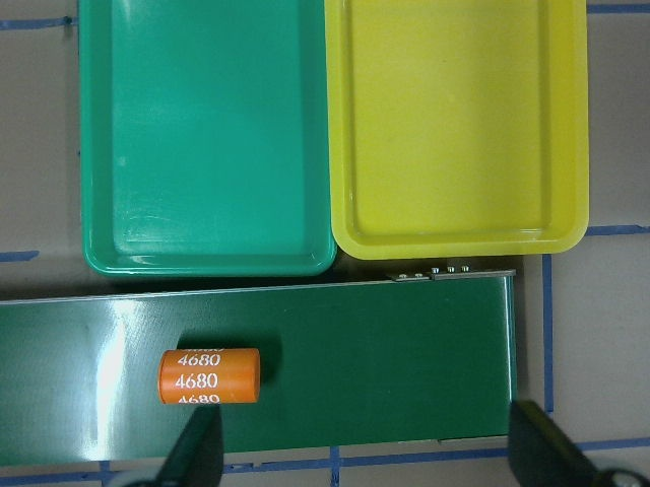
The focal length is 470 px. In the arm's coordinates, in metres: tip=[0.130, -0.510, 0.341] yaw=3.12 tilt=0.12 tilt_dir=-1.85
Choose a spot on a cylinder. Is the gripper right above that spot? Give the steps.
Cylinder: at (206, 375)
Going straight down, the gripper lands at: (332, 313)
Error right in the picture ≈ -0.112 m
Error up in the picture ≈ -0.049 m
Picture right, in the arm's axes = (cos(yaw), sin(yaw)) = (cos(3.12), sin(3.12)) = (-1.000, 0.022)
Picture up, in the arm's axes = (-sin(yaw), cos(yaw)) = (-0.022, -1.000)
Move = error right * picture right + error up * picture up = -0.112 * (-1.000, 0.022) + (-0.049) * (-0.022, -1.000) = (0.113, 0.047) m
Target = tip + move = (0.130, -0.510) + (0.113, 0.047) = (0.243, -0.463) m
Length of the move = sqrt(0.113^2 + 0.047^2) = 0.122 m
Lined up (within 0.02 m)? 0.122 >= 0.02, so no
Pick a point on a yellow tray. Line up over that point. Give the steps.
Yellow tray: at (459, 137)
Going straight down, the gripper lands at: (332, 313)
Error right in the picture ≈ 0.142 m
Error up in the picture ≈ 0.178 m
Picture right, in the arm's axes = (cos(yaw), sin(yaw)) = (cos(3.12), sin(3.12)) = (-1.000, 0.022)
Picture up, in the arm's axes = (-sin(yaw), cos(yaw)) = (-0.022, -1.000)
Move = error right * picture right + error up * picture up = 0.142 * (-1.000, 0.022) + 0.178 * (-0.022, -1.000) = (-0.146, -0.175) m
Target = tip + move = (0.130, -0.510) + (-0.146, -0.175) = (-0.016, -0.685) m
Length of the move = sqrt((-0.146)^2 + (-0.175)^2) = 0.228 m
Lined up already (within 0.02 m)? 0.228 >= 0.02, so no
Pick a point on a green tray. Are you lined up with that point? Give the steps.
Green tray: at (206, 180)
Going straight down, the gripper lands at: (332, 313)
Error right in the picture ≈ -0.128 m
Error up in the picture ≈ 0.135 m
Picture right, in the arm's axes = (cos(yaw), sin(yaw)) = (cos(3.12), sin(3.12)) = (-1.000, 0.022)
Picture up, in the arm's axes = (-sin(yaw), cos(yaw)) = (-0.022, -1.000)
Move = error right * picture right + error up * picture up = -0.128 * (-1.000, 0.022) + 0.135 * (-0.022, -1.000) = (0.125, -0.138) m
Target = tip + move = (0.130, -0.510) + (0.125, -0.138) = (0.255, -0.648) m
Length of the move = sqrt(0.125^2 + (-0.138)^2) = 0.186 m
Lined up (within 0.02 m)? 0.186 >= 0.02, so no
